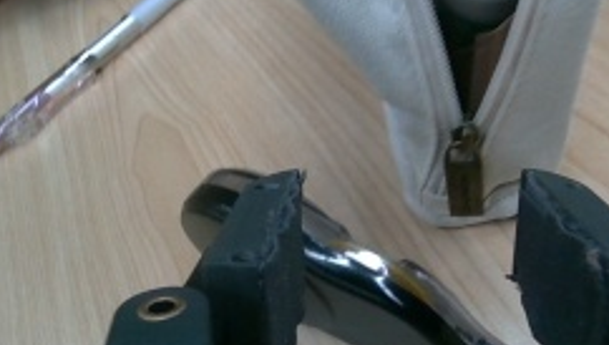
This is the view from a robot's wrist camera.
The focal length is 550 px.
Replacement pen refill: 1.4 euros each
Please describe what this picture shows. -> The picture shows a partly open pale zippered pouch, a pen and a shiny dark curved object on a light surface, with two dark gripper jaws in the foreground.
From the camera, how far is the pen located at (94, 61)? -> 276mm
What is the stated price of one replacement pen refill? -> 1.4 euros
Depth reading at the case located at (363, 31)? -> 114mm
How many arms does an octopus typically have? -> An octopus typically has eight arms.
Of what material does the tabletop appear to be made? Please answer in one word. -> Wood
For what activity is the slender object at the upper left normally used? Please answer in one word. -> Writing
